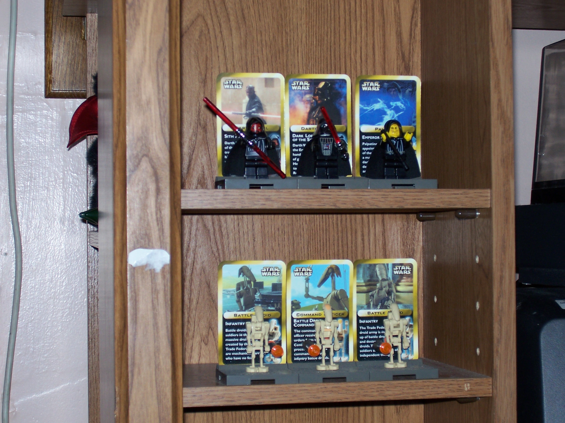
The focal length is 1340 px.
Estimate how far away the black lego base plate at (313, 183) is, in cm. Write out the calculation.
Edges: (215, 182), (437, 182)
Physical size ≈ 15.0 cm
Apparent size = 437 - 215 = 222 px
Distance = focal length · physical size / apparent size = 1340 · 15.0 / 222 = 90.5 cm
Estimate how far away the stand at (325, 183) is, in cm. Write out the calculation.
Edges: (214, 183), (437, 182)
Physical size ≈ 15.1 cm
Apparent size = √((437 - 214)² + (183 - 182)²) = 223 px
Distance = focal length · physical size / apparent size = 1340 · 15.1 / 223 = 90.7 cm
